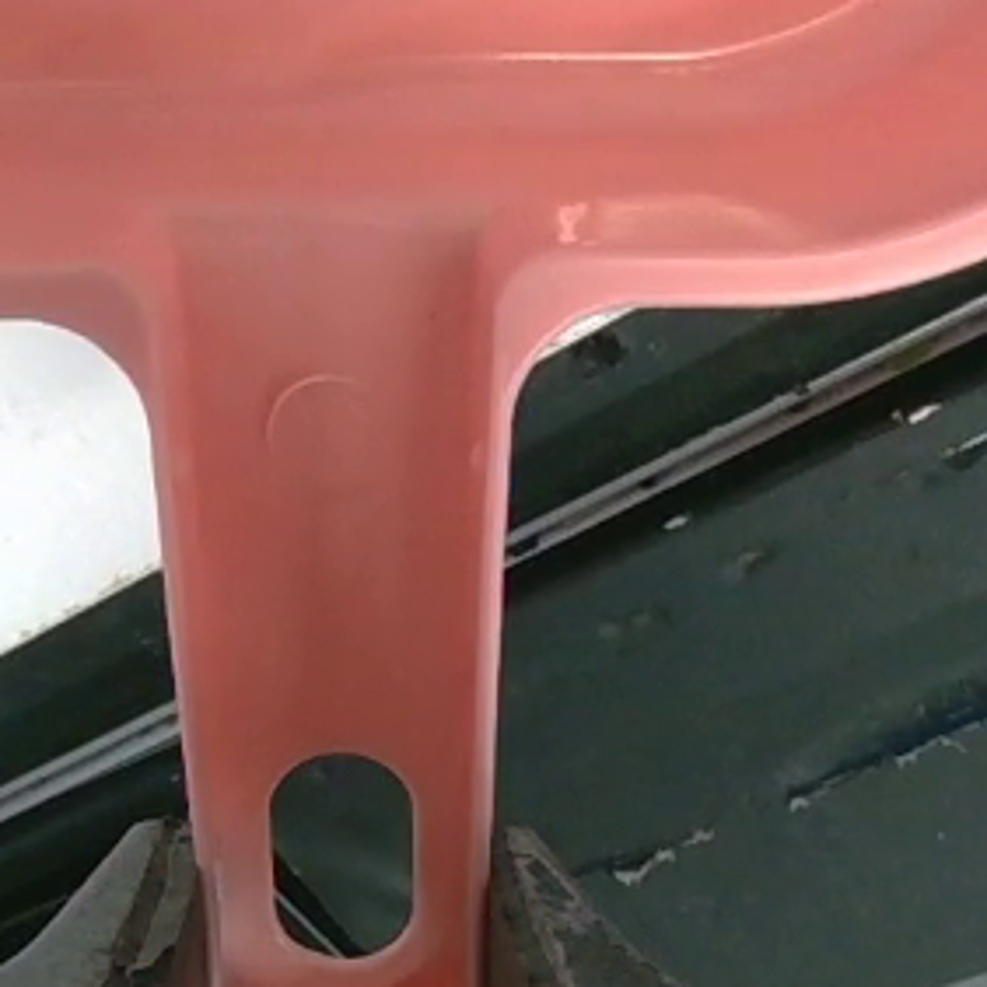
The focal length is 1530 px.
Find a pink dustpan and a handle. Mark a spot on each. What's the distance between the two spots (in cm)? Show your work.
Pink dustpan: pixel (96, 29), depth: about 13.3 cm
Handle: pixel (323, 386), depth: about 12.0 cm
Gap across the image: about 4.0 cm
Depth gap = 13.3 - 12.0 = 1.3 cm
Straight-line distance = sqrt(gap across the image^2 + depth gap^2) = sqrt(4.0^2 + 1.3^2) = 4.2 cm
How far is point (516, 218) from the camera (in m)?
0.116
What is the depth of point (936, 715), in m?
0.262
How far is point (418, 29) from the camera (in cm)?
13.5
